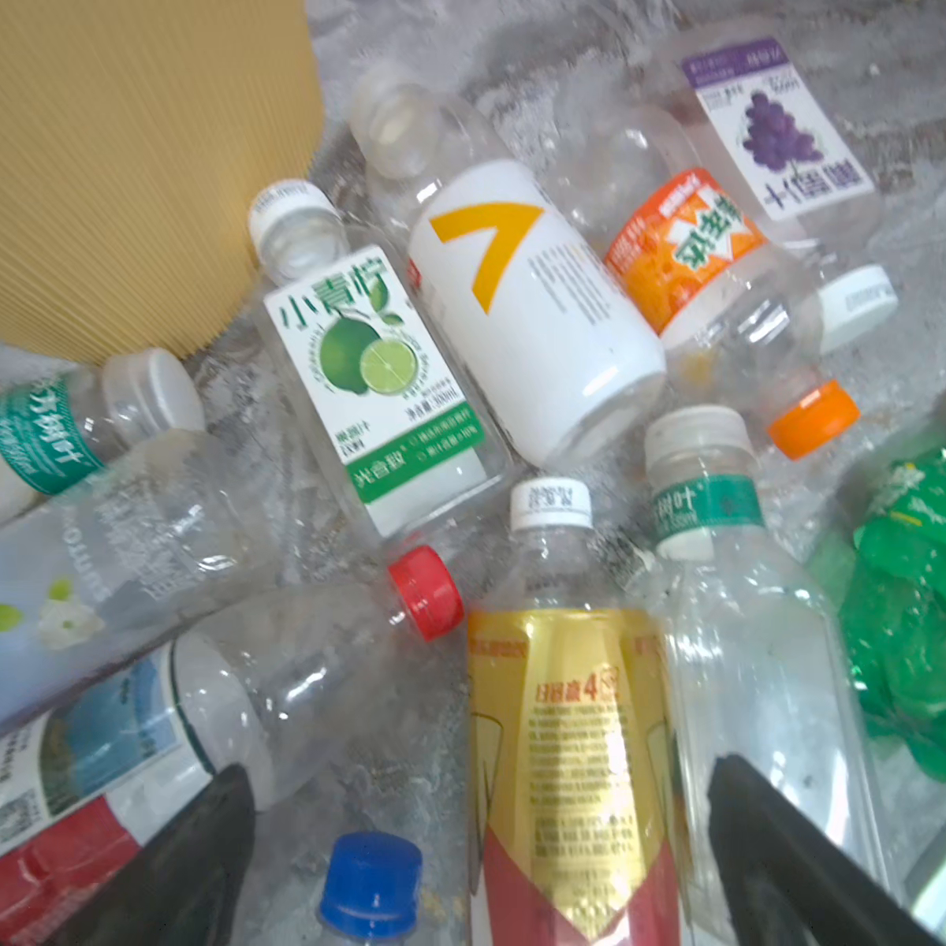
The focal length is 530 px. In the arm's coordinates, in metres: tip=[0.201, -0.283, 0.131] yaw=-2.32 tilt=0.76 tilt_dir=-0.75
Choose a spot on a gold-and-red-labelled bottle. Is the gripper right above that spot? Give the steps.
Gold-and-red-labelled bottle: pixel (558, 738)
Spot straight below the gripper: (474, 739)
Offset right in the image ≈ 0.023 m
Offset up in the image ≈ 0.001 m
Image right, in the arm's axes = (cos(yaw), sin(yaw)) = (cos(-2.32), sin(-2.32)) = (-0.681, -0.732)
Image up, in the arm's axes = (-sin(yaw), cos(yaw)) = (0.732, -0.681)
Move = offset right × image right + offset up × image up = 0.023 × (-0.681, -0.732) + 0.001 × (0.732, -0.681) = (-0.015, -0.018) m
Target = tip + move = (0.201, -0.283) + (-0.015, -0.018) = (0.186, -0.301) m
Distance to move = √((-0.015)² + (-0.018)²) = 0.023 m
Lined up (within 0.02 m)? 0.023 ≥ 0.02, so no
